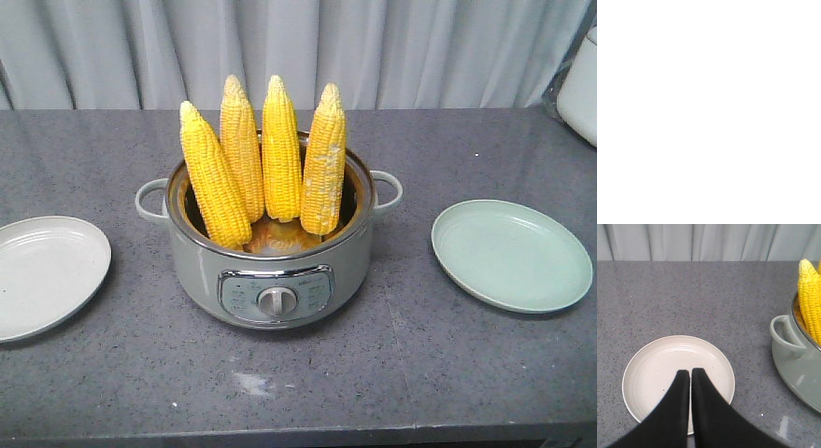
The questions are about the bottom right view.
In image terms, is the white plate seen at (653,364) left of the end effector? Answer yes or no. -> yes
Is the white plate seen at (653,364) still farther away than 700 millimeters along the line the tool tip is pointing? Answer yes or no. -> no
